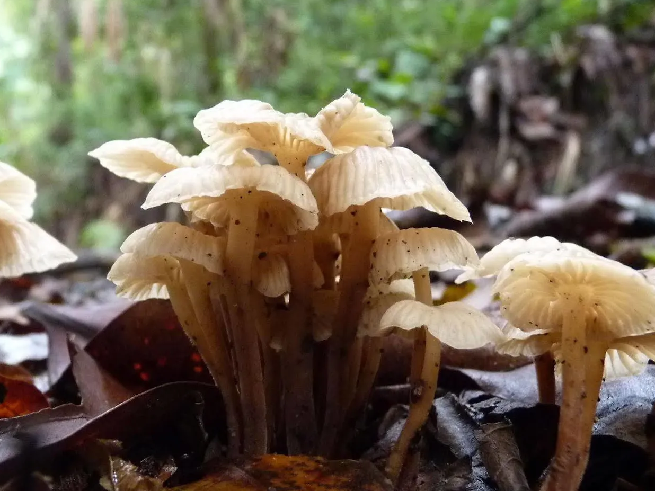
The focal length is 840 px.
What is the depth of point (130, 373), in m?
0.18
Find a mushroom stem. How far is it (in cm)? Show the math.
Location: (245, 326)
Endpoints: (249, 194), (256, 454)
Span in pixels = √((256 - 249)² + (454 - 194)²) = 260 px
Physical span ≈ 4.8 cm
Depth = focal length × physical span / span in pixels = 840 × 4.8 / 260 = 15.5 cm
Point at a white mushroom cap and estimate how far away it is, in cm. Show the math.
Location: (233, 192)
Endpoints: (154, 186), (317, 204)
Span in pixels = √((317 - 154)² + (204 - 186)²) = 164 px
Physical span ≈ 2.7 cm
Depth = focal length × physical span / span in pixels = 840 × 2.7 / 164 = 13.8 cm
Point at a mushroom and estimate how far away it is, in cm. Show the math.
Location: (363, 202)
Endpoints: (318, 449), (388, 147)
Span in pixels = √((388 - 318)² + (449 - 147)²) = 310 px
Physical span ≈ 5.6 cm
Depth = focal length × physical span / span in pixels = 840 × 5.6 / 310 = 15.2 cm
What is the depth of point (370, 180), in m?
0.14
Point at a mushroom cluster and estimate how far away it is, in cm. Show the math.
Location: (298, 266)
Endpoints: (194, 119), (417, 428)
Span in pixels = √((417 - 194)² + (428 - 119)²) = 381 px
Physical span ≈ 7.1 cm
Depth = focal length × physical span / span in pixels = 840 × 7.1 / 381 = 15.7 cm
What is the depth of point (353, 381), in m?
0.16
